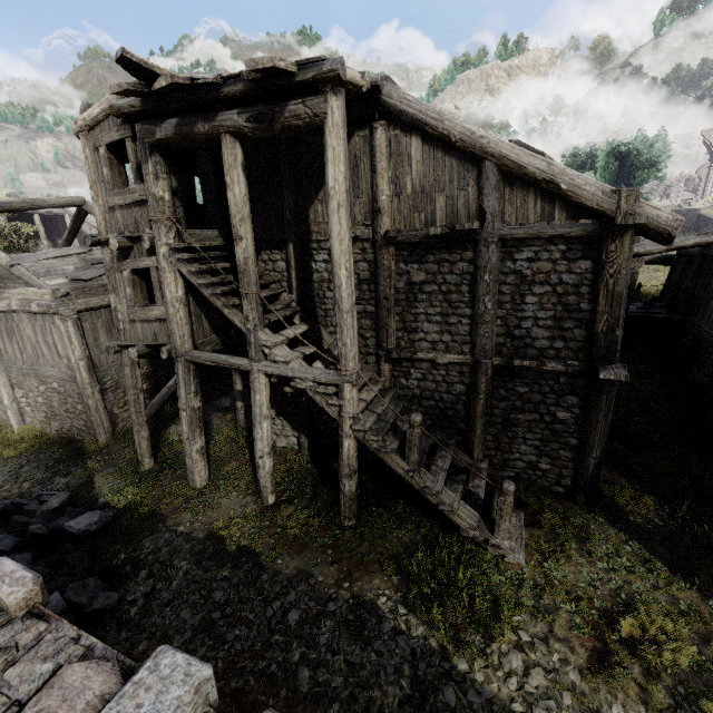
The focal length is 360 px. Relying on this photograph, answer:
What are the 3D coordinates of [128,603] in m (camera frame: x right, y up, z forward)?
(-4.72, -5.11, 7.38)

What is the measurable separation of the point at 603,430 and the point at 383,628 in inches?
243

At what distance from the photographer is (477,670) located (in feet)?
18.7

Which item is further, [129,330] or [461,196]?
[129,330]

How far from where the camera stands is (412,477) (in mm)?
7652

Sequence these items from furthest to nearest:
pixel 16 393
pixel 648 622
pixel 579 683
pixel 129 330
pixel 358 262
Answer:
pixel 16 393 > pixel 129 330 > pixel 358 262 > pixel 648 622 > pixel 579 683

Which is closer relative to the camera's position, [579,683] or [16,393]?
[579,683]

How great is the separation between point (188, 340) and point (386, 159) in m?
6.46

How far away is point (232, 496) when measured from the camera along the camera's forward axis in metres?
9.95

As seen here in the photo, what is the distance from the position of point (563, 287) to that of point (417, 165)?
412cm

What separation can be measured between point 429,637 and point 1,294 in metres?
17.1

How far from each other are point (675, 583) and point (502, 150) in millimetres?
8775

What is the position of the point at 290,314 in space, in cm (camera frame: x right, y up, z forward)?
(-185, 117, 997)

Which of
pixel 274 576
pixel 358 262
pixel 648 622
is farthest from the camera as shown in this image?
pixel 358 262

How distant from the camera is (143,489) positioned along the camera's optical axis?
10242mm

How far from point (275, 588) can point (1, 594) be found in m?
5.32

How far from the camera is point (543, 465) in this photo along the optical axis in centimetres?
881

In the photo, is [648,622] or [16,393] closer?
[648,622]

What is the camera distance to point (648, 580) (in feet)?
21.7

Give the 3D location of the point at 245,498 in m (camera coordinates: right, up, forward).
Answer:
(-3.05, -3.91, 9.82)

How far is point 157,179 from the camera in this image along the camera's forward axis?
794cm

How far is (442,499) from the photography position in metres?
7.52

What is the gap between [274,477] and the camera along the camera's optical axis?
9531mm
